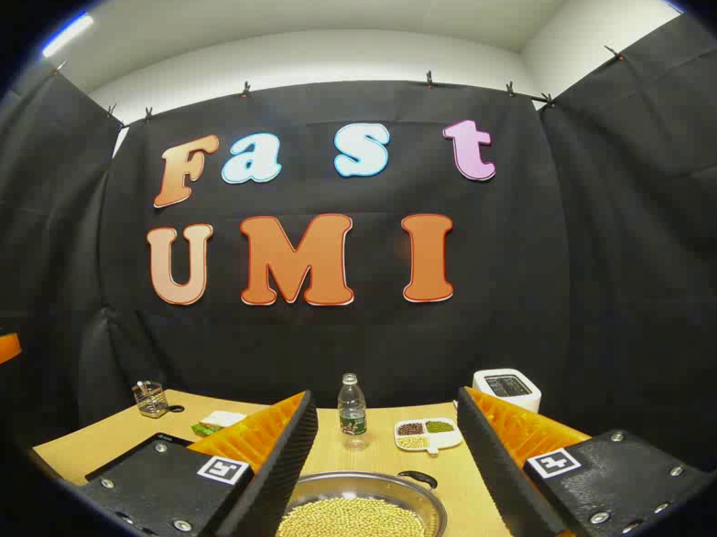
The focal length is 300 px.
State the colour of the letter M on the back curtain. The letter M is orange-brown.
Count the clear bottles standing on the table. One bottle.
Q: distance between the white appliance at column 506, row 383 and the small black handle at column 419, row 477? 0.291 metres
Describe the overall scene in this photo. A two-fingered gripper reaches over a light wood-toned table holding a metal pan of small round beans or grains, a clear bottle, a divided tray, a glass container and a white device. Black curtains surround the table, and large decorative letters hang on the one behind it.
